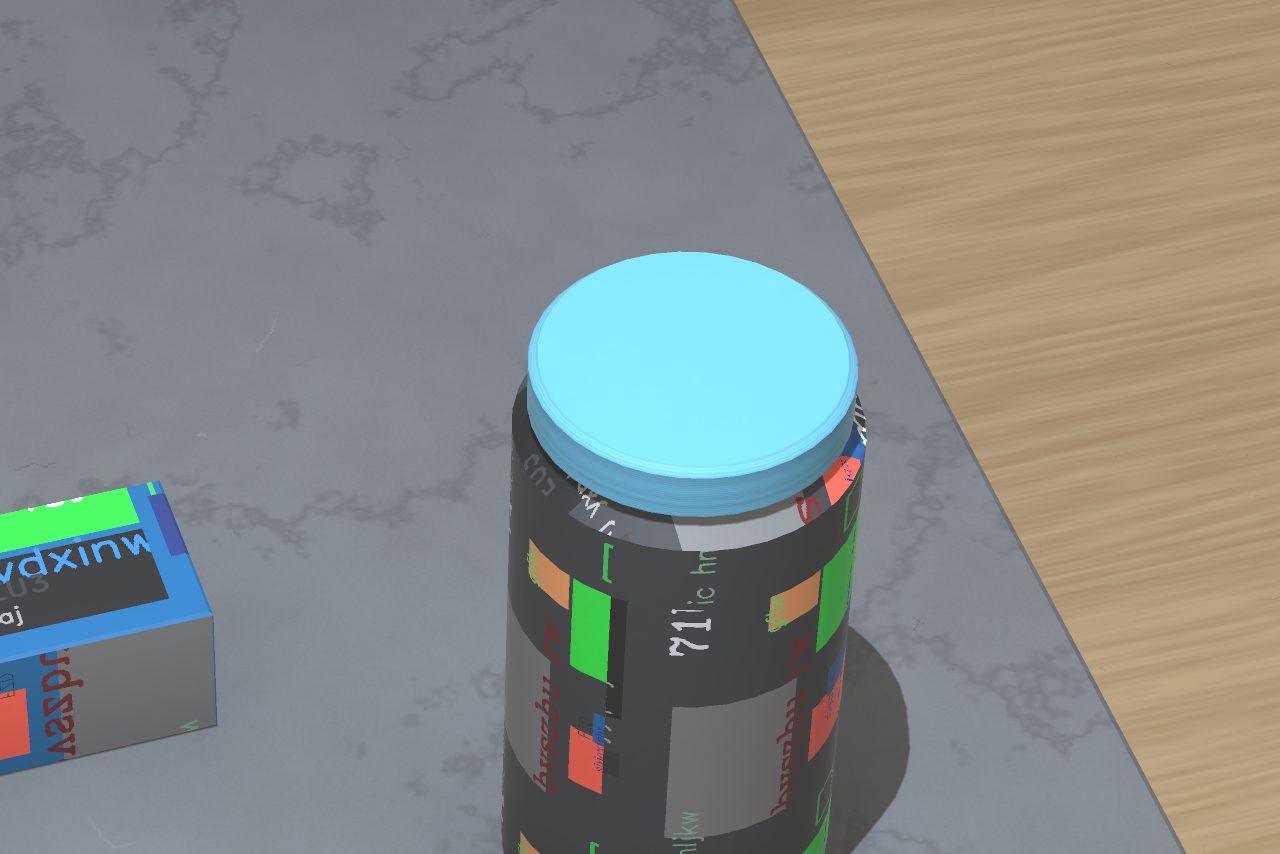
Query: From the camera, how far is the jar seen at x=679, y=563? Measure in inches.
Result: 38.3 inches
Query: What distance separates the spot at x=667, y=582 from the camera? Measure in inches.
Result: 38.5 inches
Query: How far is the spot at x=851, y=381 to the jar seen at x=679, y=563? Measure in inches.
Result: 2.1 inches
Query: If you measured straight from the spot at x=667, y=582 to the spot at x=281, y=527 with a ruler, what would you get? Measure in inches.
Result: 8.0 inches
Query: is the camera less than 120 inches away from the spot at x=705, y=56
(yes/no)
Result: Yes
Query: How far back from the lens is the spot at x=1124, y=310? Measure in inches.
Result: 97.7 inches
Query: closer to camera: the spot at x=281, y=527 or the spot at x=851, y=381?
Result: The spot at x=851, y=381
